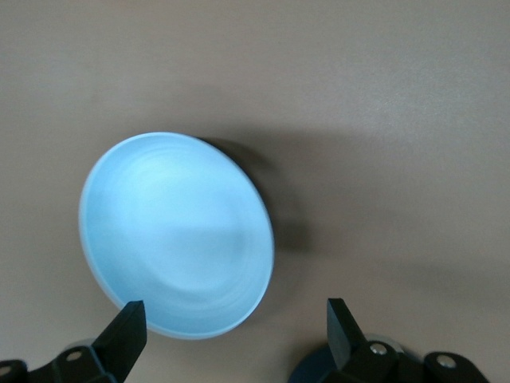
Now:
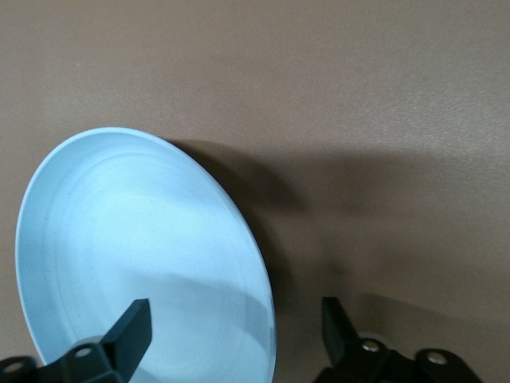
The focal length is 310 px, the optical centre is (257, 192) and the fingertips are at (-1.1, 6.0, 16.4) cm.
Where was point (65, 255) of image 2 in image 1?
[118, 215]
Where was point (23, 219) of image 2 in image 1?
[90, 193]
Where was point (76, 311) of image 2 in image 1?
[125, 251]
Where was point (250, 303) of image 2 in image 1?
[255, 240]
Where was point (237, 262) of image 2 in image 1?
[248, 215]
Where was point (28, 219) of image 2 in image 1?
[93, 192]
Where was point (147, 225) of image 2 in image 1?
[180, 194]
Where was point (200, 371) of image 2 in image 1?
[218, 285]
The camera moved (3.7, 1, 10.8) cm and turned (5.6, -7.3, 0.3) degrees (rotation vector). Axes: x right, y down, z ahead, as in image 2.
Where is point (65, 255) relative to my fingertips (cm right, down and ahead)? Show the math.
Match in image 1: (118, 215)
Lens distortion: small
Without the rotation = (118, 215) rotated by (-5.6, 7.3, -0.3) degrees = (162, 245)
Disparity in x = 162 − 65 = 97 px
Pixels from centre = 162 − 257 = -95 px
Depth = (focal length × move right − pixels from centre × move ahead) ÷ disparity = (310 × 3.7 − (-95) × 10.8) ÷ 97 = (1147 − (-1026)) ÷ 97 = 2173 ÷ 97 = 22.4 cm
Right of the camera ≈ -14.0 cm
Down from the camera ≈ 4.6 cm
Offset = (right, down, depth) − fingertips = (-14.0, 4.6, 22.4) − (-1.1, 6.0, 16.4) = (-12.9, -1.4, 6.0) cm
Between the fingers? no
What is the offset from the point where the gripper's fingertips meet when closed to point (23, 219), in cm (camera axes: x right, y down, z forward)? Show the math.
Match in image 1: (90, 193)
Lens distortion: small
Without the rotation = (90, 193) rotated by (-5.6, 7.3, -0.3) degrees = (137, 223)
Disparity in x = 137 − 23 = 114 px
Pixels from centre = 137 − 257 = -120 px
Depth = (focal length × move right − pixels from centre × move ahead) ÷ disparity = (310 × 3.7 − (-120) × 10.8) ÷ 114 = (1147 − (-1296)) ÷ 114 = 2443 ÷ 114 = 21.4 cm
Right of the camera ≈ -16.3 cm
Down from the camera ≈ 1.8 cm
Offset = (right, down, depth) − fingertips = (-16.3, 1.8, 21.4) − (-1.1, 6.0, 16.4) = (-15.2, -4.2, 5.0) cm
Between the fingers? no
